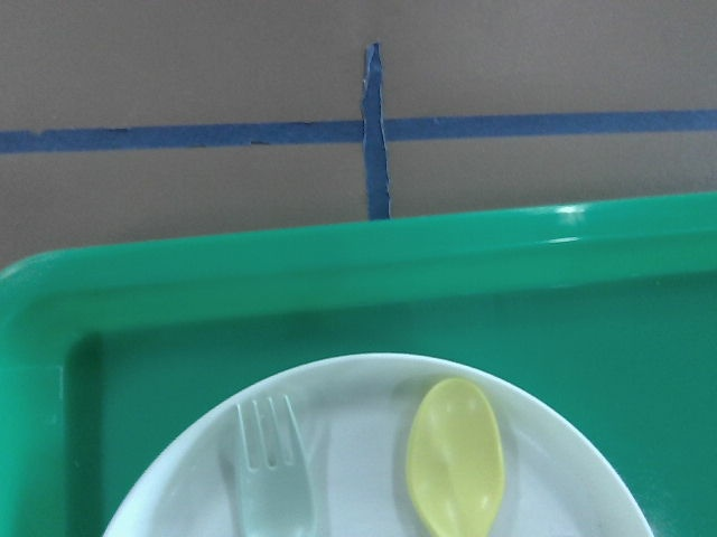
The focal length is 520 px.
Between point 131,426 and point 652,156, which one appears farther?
point 652,156

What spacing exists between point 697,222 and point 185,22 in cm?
21.5

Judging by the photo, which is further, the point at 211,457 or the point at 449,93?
the point at 449,93

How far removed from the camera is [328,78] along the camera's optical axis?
21.7 cm

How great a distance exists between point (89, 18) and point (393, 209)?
0.476 feet

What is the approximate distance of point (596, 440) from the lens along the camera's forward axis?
0.20 metres

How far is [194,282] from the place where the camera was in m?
0.18

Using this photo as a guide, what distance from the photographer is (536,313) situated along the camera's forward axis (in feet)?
0.67

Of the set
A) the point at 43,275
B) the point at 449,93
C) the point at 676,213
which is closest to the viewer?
the point at 43,275

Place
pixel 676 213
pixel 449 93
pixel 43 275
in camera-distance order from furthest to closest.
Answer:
pixel 449 93 > pixel 676 213 > pixel 43 275

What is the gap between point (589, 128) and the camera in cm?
22.6

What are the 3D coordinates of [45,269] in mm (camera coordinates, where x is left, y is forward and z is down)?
(102, 169, -1)

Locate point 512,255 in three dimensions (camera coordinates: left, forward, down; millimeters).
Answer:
(-57, 193, -6)

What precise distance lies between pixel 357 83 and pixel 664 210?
12.9cm

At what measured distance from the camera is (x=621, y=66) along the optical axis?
9.13 inches

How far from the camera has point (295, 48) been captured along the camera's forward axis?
21.5 centimetres

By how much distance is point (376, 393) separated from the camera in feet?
0.61

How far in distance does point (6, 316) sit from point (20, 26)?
0.12 meters

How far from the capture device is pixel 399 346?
0.650ft

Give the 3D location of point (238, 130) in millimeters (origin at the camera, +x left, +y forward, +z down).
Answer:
(49, 210, -57)

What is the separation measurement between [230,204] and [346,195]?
0.05 meters

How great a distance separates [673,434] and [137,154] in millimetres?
235
